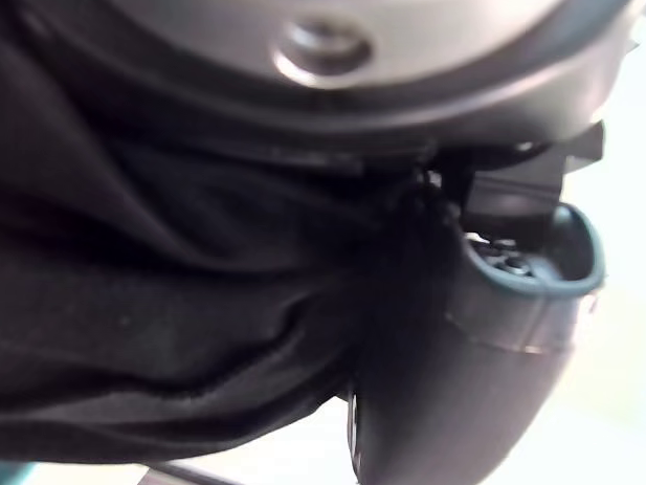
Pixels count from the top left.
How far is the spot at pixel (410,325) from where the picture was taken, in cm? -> 6.4 centimetres or so.
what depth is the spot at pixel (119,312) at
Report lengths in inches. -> Depth: 2.7 inches.
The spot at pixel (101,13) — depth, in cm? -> Estimated at 4.6 centimetres.
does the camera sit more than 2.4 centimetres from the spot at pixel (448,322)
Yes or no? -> Yes.
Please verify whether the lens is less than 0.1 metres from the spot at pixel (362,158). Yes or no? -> Yes.
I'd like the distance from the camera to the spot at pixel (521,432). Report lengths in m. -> The spot at pixel (521,432) sits about 0.059 metres away.
